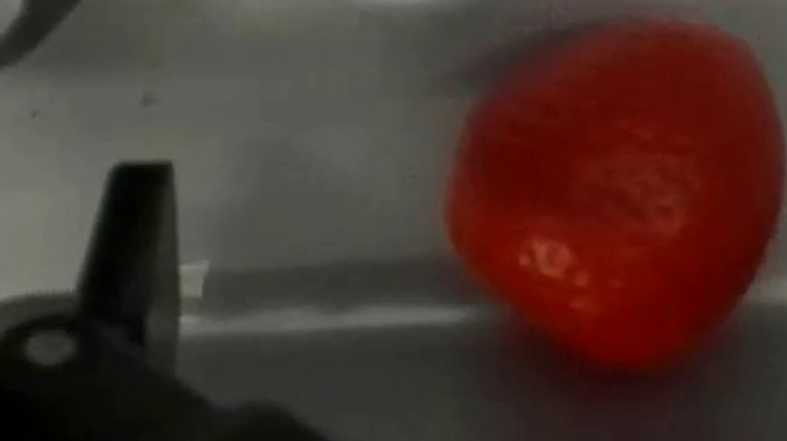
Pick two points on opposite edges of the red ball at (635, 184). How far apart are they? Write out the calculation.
Real size: about 4.2 cm
Opposite edges: (496, 87), (759, 271)
Apparent size = sqrt((759 - 496)^2 + (271 - 87)^2) = 321 px
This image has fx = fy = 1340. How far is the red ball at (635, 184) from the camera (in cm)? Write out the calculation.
Distance from the camera = focal length * real size / apparent size = 1340 * 4.2 / 321 = 17.5 cm
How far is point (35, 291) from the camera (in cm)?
21.9
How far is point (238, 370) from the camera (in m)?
0.200
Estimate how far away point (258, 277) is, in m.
0.213
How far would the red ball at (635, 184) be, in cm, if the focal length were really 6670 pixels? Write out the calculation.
Distance from the camera = focal length * real size / apparent size = 6670 * 4.2 / 321 = 87.3 cm
